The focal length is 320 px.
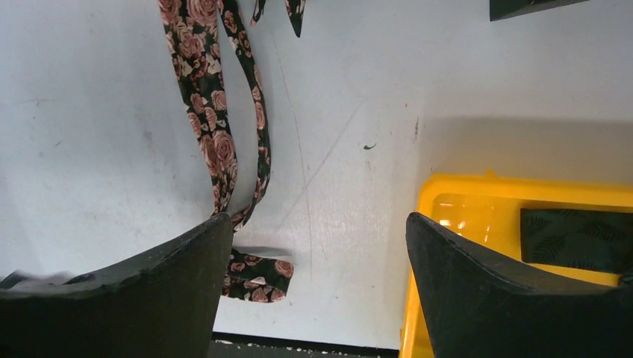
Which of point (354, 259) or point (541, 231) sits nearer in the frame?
point (541, 231)

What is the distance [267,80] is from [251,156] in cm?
7.9

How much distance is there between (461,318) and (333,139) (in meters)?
0.24

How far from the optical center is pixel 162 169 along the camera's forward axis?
361 millimetres

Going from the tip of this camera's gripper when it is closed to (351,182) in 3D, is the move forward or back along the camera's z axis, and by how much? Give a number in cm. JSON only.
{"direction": "forward", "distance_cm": 17.8}

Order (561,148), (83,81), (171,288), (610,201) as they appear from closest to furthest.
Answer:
1. (171,288)
2. (610,201)
3. (561,148)
4. (83,81)

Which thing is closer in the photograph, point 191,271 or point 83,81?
point 191,271

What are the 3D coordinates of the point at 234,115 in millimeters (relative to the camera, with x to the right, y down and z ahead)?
(-86, -65, 325)

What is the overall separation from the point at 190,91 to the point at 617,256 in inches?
15.33

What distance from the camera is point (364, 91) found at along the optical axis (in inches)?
11.67

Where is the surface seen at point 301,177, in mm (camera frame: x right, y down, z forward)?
(-18, -2, 335)

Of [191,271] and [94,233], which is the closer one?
[191,271]

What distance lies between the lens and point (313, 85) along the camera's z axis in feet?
0.99

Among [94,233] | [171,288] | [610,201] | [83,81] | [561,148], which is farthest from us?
[94,233]

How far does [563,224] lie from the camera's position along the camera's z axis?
0.28 m

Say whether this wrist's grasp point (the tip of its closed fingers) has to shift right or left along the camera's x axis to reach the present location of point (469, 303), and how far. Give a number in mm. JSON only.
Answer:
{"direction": "right", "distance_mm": 41}

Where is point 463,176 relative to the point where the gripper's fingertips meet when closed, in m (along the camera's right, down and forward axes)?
(0.115, -0.020, 0.104)

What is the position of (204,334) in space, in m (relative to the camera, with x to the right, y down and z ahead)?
(-0.041, 0.055, 0.113)

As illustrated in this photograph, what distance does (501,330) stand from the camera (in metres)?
0.07

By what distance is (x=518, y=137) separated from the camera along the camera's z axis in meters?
0.29

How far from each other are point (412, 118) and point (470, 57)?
0.226ft

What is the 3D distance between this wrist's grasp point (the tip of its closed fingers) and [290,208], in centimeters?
20.3

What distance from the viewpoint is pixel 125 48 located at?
0.32m

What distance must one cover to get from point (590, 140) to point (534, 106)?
5.7 centimetres

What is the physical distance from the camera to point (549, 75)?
0.874 feet

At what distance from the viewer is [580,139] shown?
27.8 cm

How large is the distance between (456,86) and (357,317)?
276mm
